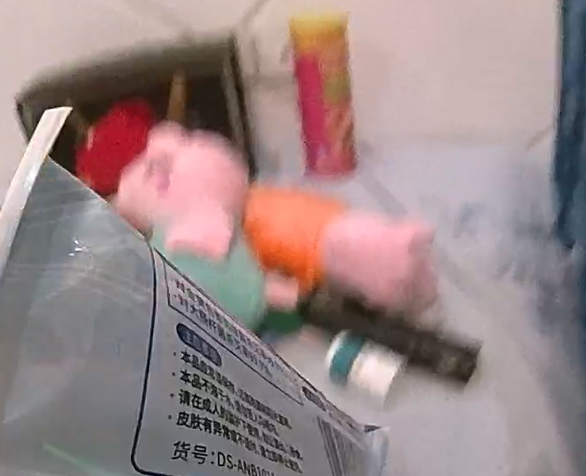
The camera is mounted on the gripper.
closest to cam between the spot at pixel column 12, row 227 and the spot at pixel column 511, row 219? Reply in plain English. The nearer to the camera, of the spot at pixel column 12, row 227 and the spot at pixel column 511, row 219, is the spot at pixel column 12, row 227.
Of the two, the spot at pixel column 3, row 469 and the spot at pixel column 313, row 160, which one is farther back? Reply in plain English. Of the spot at pixel column 3, row 469 and the spot at pixel column 313, row 160, the one with the larger depth is the spot at pixel column 313, row 160.
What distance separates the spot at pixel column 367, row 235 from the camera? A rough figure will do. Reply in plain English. The depth at the spot at pixel column 367, row 235 is 17 in.
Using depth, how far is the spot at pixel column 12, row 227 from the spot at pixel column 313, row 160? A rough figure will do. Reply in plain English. In the real scene, the spot at pixel column 12, row 227 and the spot at pixel column 313, row 160 are separated by 25 in, point to point.
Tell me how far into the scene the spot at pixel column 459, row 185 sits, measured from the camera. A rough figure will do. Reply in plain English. The depth at the spot at pixel column 459, row 185 is 26 in.
